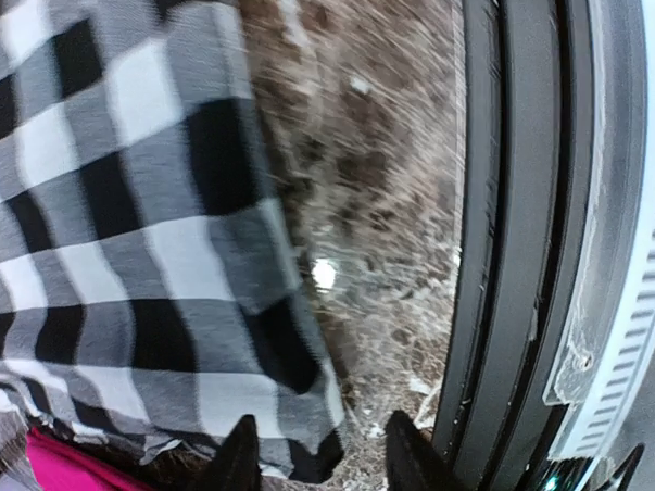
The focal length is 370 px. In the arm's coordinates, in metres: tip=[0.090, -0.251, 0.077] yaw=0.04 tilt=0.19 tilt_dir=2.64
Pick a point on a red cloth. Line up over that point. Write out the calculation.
Red cloth: pixel (62, 468)
Spot straight below the gripper: (350, 296)
Offset right in the picture ≈ -0.240 m
Offset up in the picture ≈ -0.187 m
Picture right, in the arm's axes = (cos(yaw), sin(yaw)) = (cos(0.04), sin(0.04)) = (0.999, 0.040)
Picture up, in the arm's axes = (-sin(yaw), cos(yaw)) = (-0.040, 0.999)
Move = offset right * picture right + offset up * picture up = -0.240 * (0.999, 0.040) + (-0.187) * (-0.040, 0.999) = (-0.232, -0.196) m
Target = tip + move = (0.090, -0.251) + (-0.232, -0.196) = (-0.142, -0.447) m
Distance to move = sqrt((-0.232)^2 + (-0.196)^2) = 0.304 m
Lined up before moving (within 0.02 m)? 0.304 >= 0.02, so no
